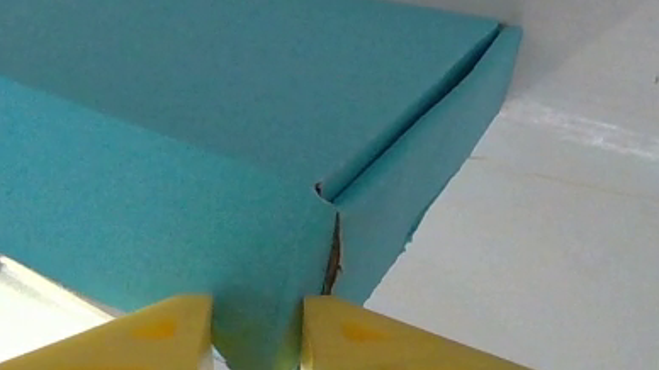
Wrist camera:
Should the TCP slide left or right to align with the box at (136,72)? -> Left.
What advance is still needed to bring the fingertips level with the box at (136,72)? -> 1.8 inches.
